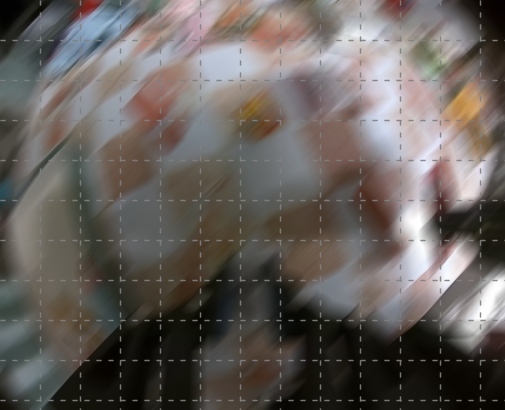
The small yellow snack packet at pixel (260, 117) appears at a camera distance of 15.4 centimeters.
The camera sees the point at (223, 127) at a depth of 15.8 centimeters.
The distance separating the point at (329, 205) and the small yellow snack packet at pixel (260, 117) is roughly 9.6 centimeters.
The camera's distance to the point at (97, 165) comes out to 15.6 centimeters.
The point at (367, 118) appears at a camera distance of 15.9 centimeters.
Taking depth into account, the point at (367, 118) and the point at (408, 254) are 15.3 centimeters apart.
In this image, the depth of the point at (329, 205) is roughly 15.6 centimeters.
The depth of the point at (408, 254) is 15.4 centimeters.
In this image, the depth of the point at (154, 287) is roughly 15.3 centimeters.
